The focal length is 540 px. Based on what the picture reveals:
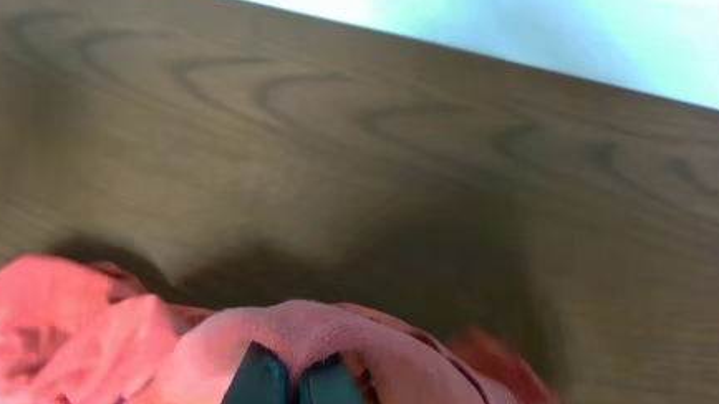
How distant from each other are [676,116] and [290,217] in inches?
15.44

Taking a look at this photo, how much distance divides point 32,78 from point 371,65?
13.98 inches

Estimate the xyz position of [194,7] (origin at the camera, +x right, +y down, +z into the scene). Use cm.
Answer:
(-18.0, -21.3, 55.8)

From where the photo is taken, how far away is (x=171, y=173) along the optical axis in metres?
0.498

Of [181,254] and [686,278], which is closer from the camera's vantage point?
[181,254]

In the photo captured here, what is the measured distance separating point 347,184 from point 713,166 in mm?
347

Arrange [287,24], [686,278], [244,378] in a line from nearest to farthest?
[244,378] → [686,278] → [287,24]

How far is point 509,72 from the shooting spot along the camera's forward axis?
1.854 feet

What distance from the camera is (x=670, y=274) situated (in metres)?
0.514

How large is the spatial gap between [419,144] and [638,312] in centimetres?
23.6

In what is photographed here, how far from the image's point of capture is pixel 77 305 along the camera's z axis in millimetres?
416

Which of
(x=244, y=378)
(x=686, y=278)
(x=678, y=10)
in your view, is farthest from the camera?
(x=686, y=278)

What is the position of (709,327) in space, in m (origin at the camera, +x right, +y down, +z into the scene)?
(0.294, 0.105, 0.503)

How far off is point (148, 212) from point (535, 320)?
1.173 ft

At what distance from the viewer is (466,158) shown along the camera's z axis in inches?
20.89

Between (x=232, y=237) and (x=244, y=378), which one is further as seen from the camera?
(x=232, y=237)

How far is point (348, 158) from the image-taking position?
51.9cm

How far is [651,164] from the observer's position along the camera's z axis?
547 millimetres

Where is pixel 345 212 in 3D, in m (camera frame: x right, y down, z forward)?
(-0.015, 0.009, 0.502)

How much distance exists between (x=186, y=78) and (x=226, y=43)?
2.26 inches

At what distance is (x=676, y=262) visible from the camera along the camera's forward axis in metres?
0.518

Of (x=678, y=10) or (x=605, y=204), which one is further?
(x=605, y=204)

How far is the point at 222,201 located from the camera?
0.494m
